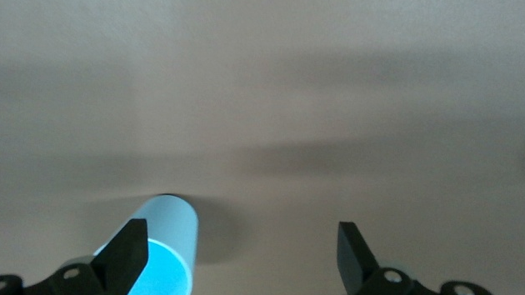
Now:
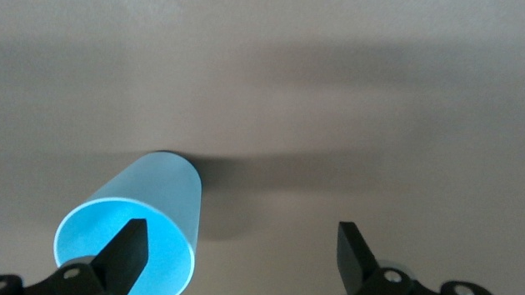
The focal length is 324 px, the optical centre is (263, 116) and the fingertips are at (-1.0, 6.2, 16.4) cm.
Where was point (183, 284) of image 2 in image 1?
out of view
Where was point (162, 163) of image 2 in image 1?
[165, 206]
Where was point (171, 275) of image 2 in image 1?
out of view
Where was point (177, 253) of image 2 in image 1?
[176, 276]
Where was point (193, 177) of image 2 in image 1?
[190, 215]
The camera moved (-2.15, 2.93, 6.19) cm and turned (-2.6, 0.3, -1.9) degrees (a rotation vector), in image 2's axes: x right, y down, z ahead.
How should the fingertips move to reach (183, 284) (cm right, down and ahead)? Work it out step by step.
Match in image 1: out of view, so can't triangulate
Estimated depth ≈ 18.4 cm
Right of the camera = (x - centre x) · depth / focal length = (183 - 263) · 18.4 / 324 = -4.5 cm
Down from the camera = (y - centre y) · depth / focal length = (284 - 116) · 18.4 / 324 = 9.5 cm
Offset = (right, down, depth) - fingertips = (-4.5, 9.5, 18.4) - (-1.0, 6.2, 16.4) = (-3.5, 3.3, 2.0) cm
If I closed now, would that point be between the fingertips? no
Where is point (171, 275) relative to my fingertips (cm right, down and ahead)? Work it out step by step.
Match in image 1: out of view, so can't triangulate
Estimated depth ≈ 20.1 cm
Right of the camera = (x - centre x) · depth / focal length = (171 - 263) · 20.1 / 324 = -5.7 cm
Down from the camera = (y - centre y) · depth / focal length = (275 - 116) · 20.1 / 324 = 9.9 cm
Offset = (right, down, depth) - fingertips = (-5.7, 9.9, 20.1) - (-1.0, 6.2, 16.4) = (-4.7, 3.7, 3.7) cm
If I closed now, would that point be between the fingertips? no
